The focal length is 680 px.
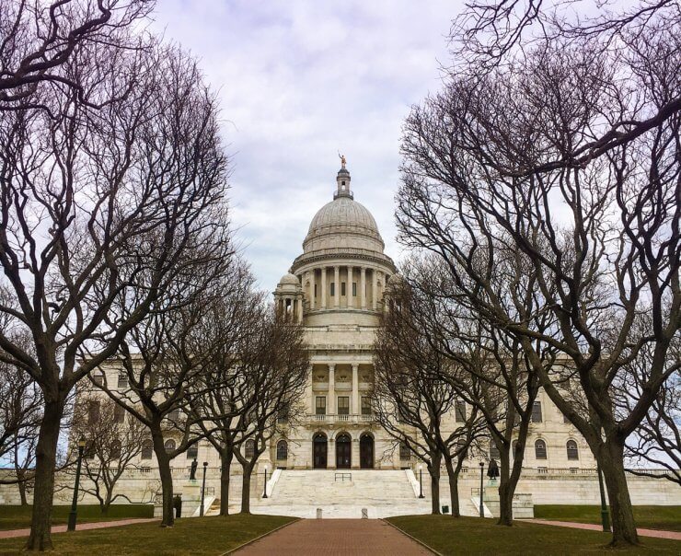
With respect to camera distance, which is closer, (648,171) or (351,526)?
(648,171)

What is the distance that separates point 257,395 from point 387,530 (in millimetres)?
9392

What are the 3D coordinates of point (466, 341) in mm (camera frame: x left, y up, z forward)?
(-5463, -2782, 29469)

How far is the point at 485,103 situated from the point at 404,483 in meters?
51.6

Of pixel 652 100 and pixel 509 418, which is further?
pixel 509 418

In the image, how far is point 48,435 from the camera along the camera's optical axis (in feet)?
56.2

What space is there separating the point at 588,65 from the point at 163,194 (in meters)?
11.7

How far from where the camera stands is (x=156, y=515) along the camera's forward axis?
44.0 meters

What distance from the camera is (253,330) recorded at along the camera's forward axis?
1453 inches

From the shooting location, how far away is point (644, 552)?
51.1 ft

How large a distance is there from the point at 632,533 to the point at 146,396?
17.3m

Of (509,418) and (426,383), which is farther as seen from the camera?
(426,383)

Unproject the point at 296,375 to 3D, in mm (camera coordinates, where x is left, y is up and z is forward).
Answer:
(3218, -7147, 49875)

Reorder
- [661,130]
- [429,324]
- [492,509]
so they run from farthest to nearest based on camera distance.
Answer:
[492,509]
[429,324]
[661,130]

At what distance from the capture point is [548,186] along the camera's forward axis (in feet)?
61.6

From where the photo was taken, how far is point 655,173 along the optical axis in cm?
1598

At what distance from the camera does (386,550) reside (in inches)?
795

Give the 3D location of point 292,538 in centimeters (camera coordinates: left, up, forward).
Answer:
(178, -963, 2502)

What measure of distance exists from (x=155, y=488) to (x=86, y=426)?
12079mm

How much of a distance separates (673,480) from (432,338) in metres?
14.3

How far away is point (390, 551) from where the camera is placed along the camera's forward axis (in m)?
19.9

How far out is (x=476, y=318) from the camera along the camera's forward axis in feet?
75.4

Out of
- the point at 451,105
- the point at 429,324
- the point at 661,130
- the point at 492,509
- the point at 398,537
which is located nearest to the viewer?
the point at 661,130
